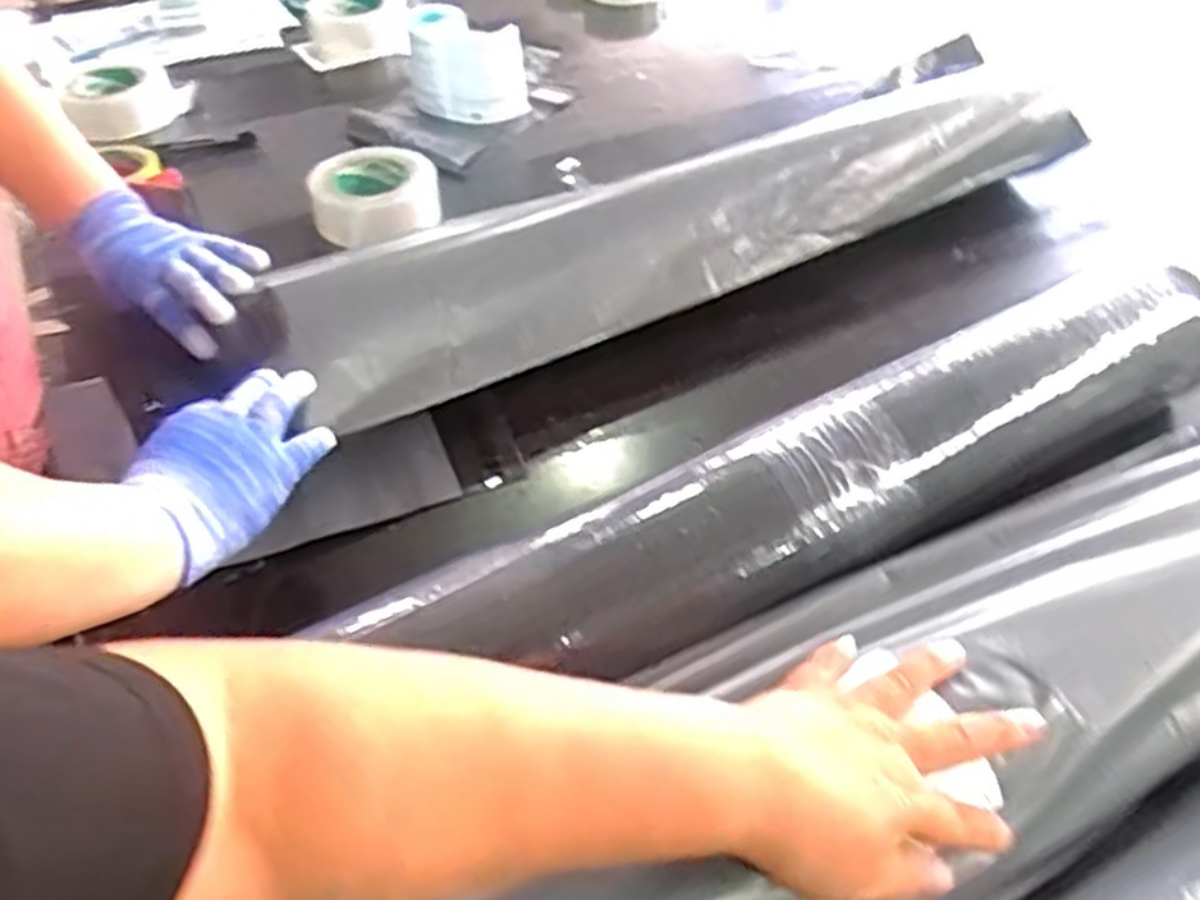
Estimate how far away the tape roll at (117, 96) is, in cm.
113.9
